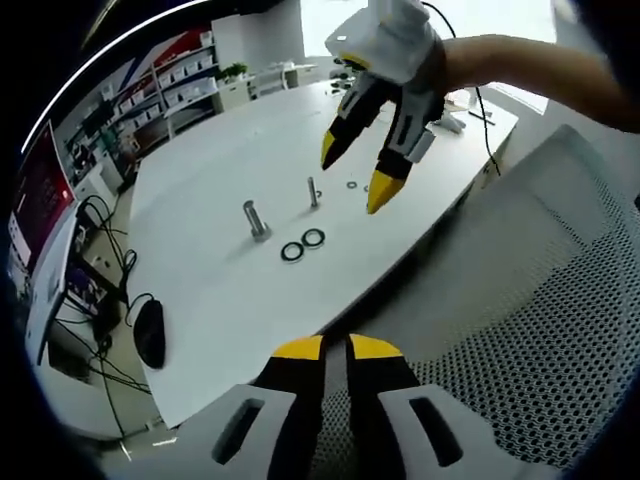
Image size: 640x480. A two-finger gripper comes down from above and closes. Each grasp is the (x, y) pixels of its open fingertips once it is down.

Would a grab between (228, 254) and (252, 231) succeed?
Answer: No

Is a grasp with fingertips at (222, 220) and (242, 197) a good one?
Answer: No

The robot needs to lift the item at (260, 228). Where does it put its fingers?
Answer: [[243, 230], [265, 209]]

